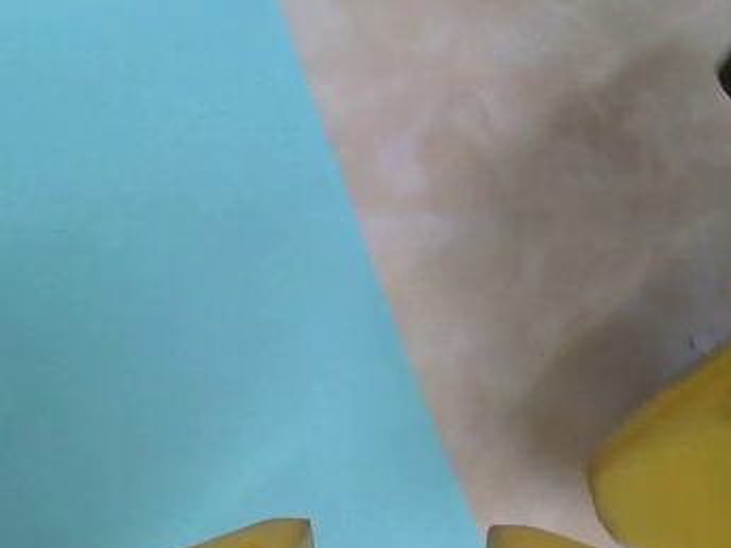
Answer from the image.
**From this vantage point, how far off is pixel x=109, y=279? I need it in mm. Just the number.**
165

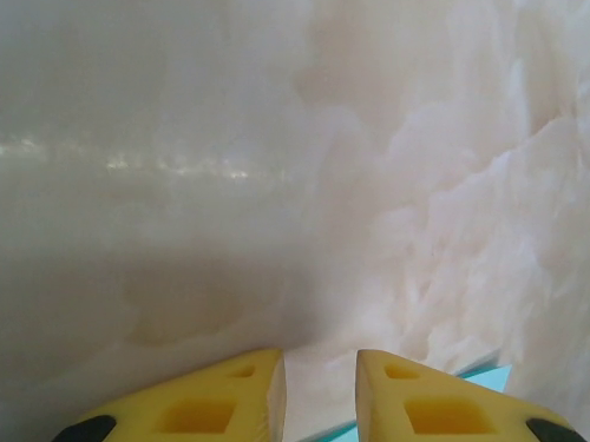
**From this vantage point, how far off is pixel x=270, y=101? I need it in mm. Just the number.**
79

